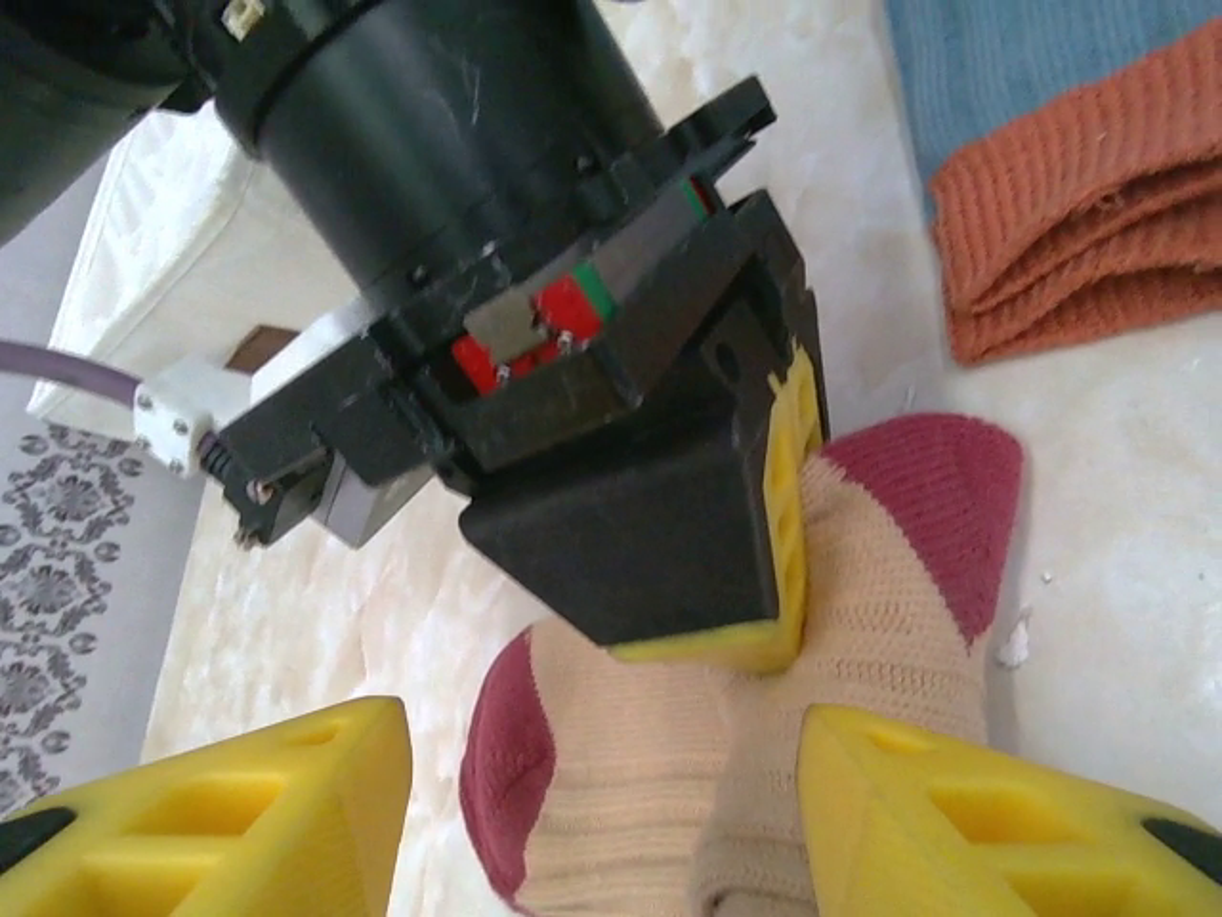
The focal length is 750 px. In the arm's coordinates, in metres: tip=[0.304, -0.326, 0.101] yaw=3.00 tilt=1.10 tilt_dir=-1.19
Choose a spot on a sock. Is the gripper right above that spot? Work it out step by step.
Sock: pixel (650, 765)
Going straight down, the gripper lands at: (904, 766)
Offset right in the image ≈ -0.058 m
Offset up in the image ≈ 0.001 m
Image right, in the arm's axes = (cos(yaw), sin(yaw)) = (cos(3.00), sin(3.00)) = (-0.990, 0.141)
Image up, in the arm's axes = (-sin(yaw), cos(yaw)) = (-0.141, -0.990)
Move = offset right × image right + offset up × image up = -0.058 × (-0.990, 0.141) + 0.001 × (-0.141, -0.990) = (0.057, -0.009) m
New position = tip + move = (0.304, -0.326) + (0.057, -0.009) = (0.361, -0.335) m
Distance to move = √(0.057² + (-0.009)²) = 0.058 m
Lined up (within 0.02 m)? 0.058 ≥ 0.02, so no
